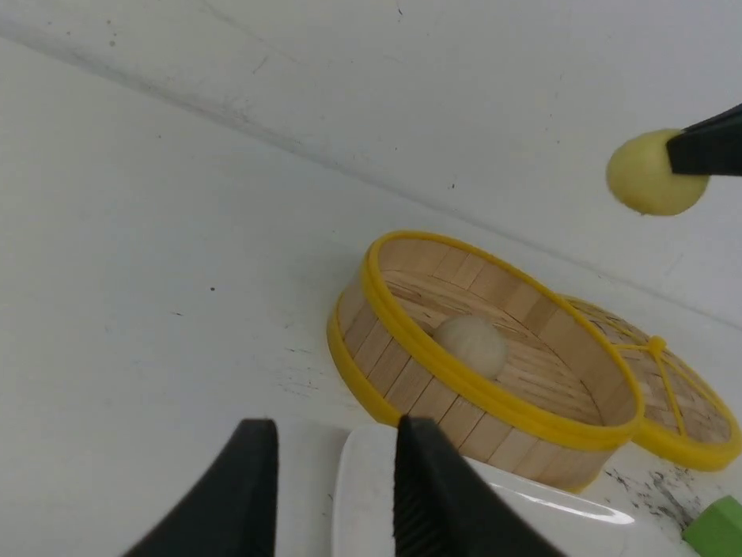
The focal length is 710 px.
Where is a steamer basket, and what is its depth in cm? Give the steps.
Location: (540, 421)
Opposite edges: (339, 299), (641, 419)
Apparent span = sqrt((641 - 339)^2 + (419 - 299)^2) = 325 px
Real span ≈ 21.8 cm
Distance = focal length * real span / apparent span = 710 * 21.8 / 325 = 47.6 cm
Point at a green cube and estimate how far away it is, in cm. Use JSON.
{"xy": [727, 532], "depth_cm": 49.5}
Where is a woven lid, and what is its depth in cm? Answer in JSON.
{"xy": [691, 433], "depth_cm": 61.6}
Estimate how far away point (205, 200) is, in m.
0.613
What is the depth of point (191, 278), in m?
0.503
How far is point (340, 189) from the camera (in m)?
0.781
